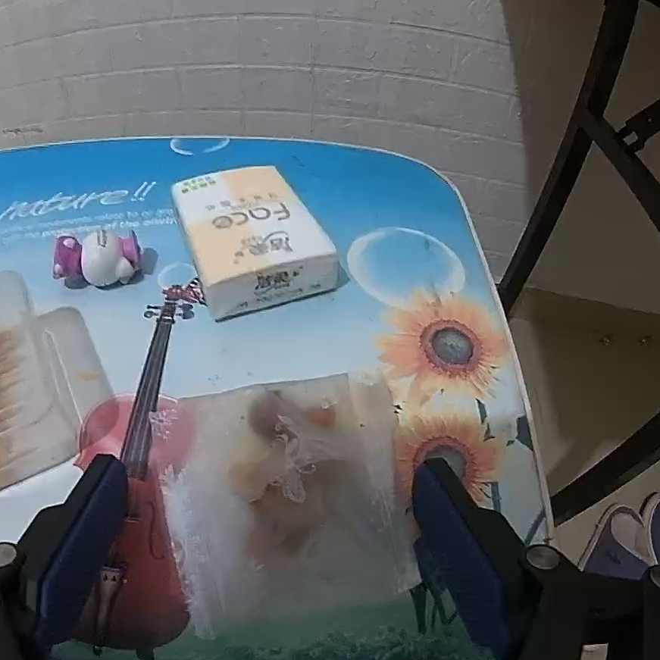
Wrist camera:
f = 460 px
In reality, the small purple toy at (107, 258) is 0.021 metres wide.
